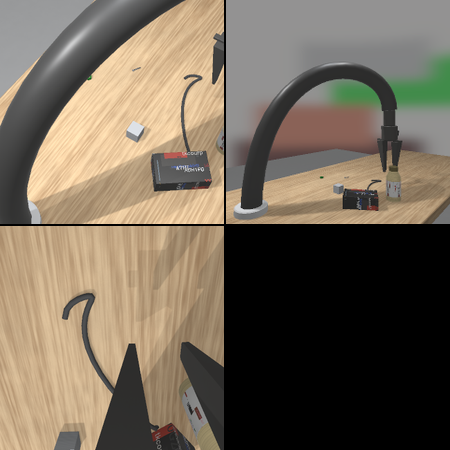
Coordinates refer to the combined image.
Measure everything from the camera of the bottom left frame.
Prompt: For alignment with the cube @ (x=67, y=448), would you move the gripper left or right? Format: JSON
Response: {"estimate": "left"}

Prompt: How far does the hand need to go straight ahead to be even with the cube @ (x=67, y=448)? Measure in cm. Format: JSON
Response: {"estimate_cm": 2.9}

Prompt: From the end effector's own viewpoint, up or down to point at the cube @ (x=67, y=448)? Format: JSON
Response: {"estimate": "down"}

